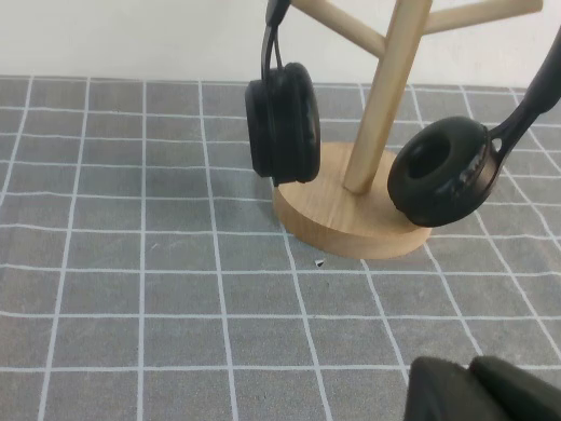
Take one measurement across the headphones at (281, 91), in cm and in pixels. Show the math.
True span ≈ 3.9 cm
Edges: (245, 95), (312, 88)
Span in the image = √((312 − 245)² + (95 − 88)²) = 67 px
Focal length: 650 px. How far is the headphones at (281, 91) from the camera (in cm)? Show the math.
Depth = focal length × true span ÷ span in the image = 650 × 3.9 ÷ 67 = 37.8 cm
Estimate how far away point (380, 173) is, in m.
0.473
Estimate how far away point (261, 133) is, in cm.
37.2
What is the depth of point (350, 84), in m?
0.612
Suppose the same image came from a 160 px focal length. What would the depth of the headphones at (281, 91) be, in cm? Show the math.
Depth = focal length × true span ÷ span in the image = 160 × 3.9 ÷ 67 = 9.3 cm
